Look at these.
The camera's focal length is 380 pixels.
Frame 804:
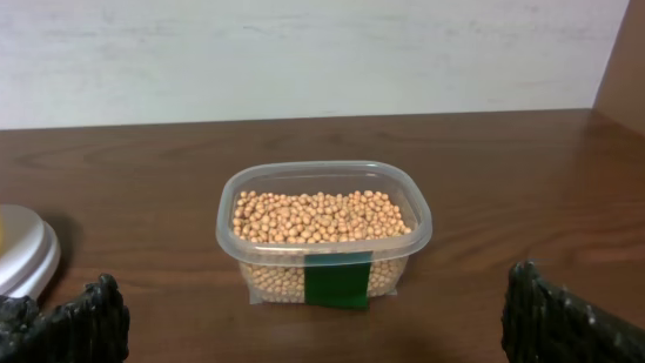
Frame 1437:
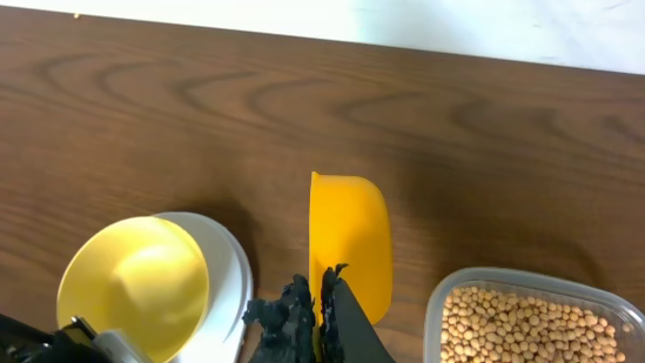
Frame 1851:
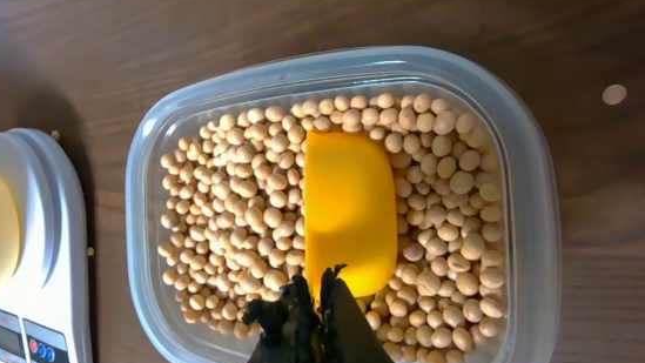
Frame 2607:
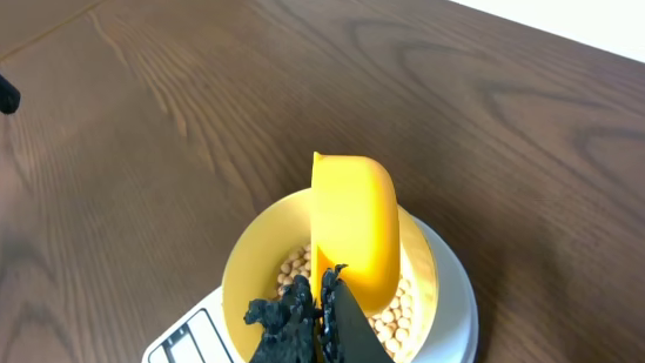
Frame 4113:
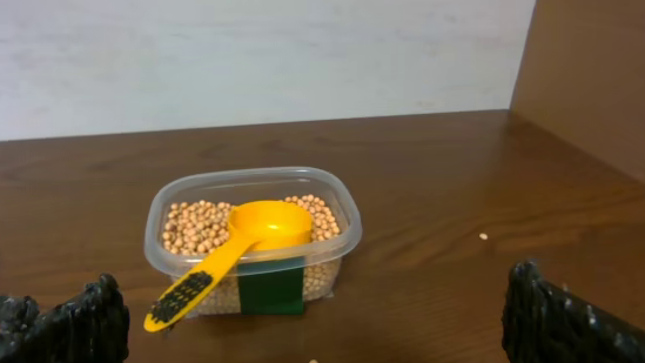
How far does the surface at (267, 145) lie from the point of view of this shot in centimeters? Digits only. 55.6
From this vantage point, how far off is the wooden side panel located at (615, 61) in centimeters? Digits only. 53.5
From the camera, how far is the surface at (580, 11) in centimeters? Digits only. 57.5
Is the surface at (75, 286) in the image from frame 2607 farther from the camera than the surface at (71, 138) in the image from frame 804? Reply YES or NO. NO.
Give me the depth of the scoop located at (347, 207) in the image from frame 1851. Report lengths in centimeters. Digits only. 12.8
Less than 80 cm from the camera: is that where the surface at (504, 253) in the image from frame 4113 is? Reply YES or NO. YES.
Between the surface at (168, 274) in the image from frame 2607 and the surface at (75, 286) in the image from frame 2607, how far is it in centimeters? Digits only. 9.6
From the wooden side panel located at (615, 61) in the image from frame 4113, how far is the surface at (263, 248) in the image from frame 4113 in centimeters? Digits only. 56.0
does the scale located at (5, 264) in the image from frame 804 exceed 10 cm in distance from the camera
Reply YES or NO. YES.
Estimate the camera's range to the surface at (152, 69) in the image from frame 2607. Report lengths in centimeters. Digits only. 53.0
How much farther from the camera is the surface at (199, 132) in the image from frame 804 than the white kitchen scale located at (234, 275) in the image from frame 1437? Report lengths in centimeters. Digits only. 23.6
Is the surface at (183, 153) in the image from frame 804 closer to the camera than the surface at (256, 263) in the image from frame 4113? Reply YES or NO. NO.
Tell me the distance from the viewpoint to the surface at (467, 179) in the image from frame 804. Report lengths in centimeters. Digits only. 47.1
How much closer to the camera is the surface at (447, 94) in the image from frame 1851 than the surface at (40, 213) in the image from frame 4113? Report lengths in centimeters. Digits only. 27.9
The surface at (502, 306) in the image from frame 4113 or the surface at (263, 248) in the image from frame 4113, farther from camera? surface at (502, 306) in the image from frame 4113
